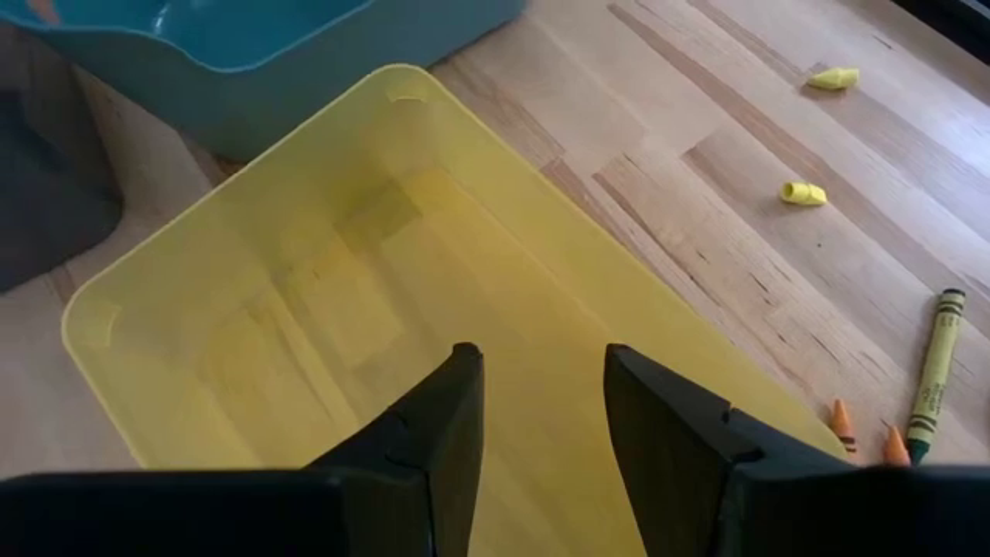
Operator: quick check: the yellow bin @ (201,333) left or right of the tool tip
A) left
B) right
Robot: A
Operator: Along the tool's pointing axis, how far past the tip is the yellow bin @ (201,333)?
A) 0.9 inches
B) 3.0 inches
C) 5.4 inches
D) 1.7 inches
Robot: C
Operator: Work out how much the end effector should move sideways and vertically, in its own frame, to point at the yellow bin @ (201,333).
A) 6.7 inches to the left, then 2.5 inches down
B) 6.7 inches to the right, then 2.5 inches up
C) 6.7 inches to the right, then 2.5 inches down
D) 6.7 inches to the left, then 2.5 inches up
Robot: A
